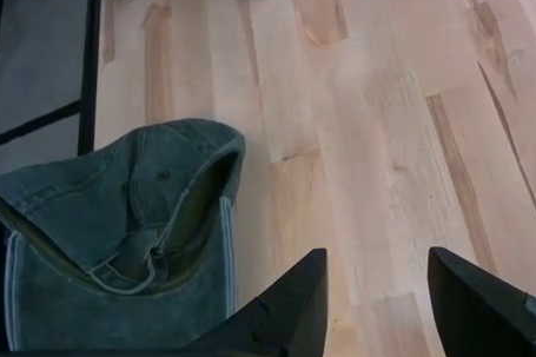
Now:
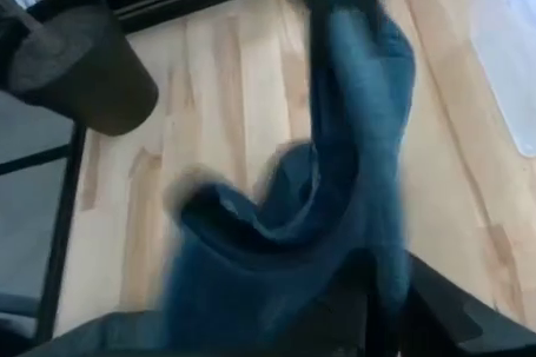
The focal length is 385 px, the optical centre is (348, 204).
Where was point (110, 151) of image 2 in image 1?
[123, 12]
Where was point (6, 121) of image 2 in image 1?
[34, 82]
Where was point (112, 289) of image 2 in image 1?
[138, 118]
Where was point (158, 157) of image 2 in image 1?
[167, 7]
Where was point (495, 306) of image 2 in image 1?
[480, 67]
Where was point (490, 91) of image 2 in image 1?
out of view
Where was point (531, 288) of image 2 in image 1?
[515, 45]
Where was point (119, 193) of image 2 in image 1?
[135, 43]
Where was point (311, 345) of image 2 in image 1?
on the gripper
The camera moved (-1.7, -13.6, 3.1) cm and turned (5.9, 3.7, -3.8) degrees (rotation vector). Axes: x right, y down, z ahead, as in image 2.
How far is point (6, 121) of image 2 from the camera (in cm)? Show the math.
In image 1: (34, 82)
Lens distortion: too large to triangulate
Depth ≈ 188.6 cm
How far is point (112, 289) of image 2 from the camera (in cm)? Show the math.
In image 1: (138, 118)
Lens distortion: small
Without the rotation = (138, 118) rotated by (-5.9, -3.7, 3.8) degrees = (114, 142)
Disparity in y = 142 - 289 = -147 px
Pixels from centre = 142 - 204 = -62 px
Depth = (focal length * move down - pixels from centre * move ahead) / disparity = (385 * (-13.6) - (-62) * 3.1) / (-147) = (-5236 - (-192.2)) / (-147) = -5043.8 / (-147) = 34.3 cm
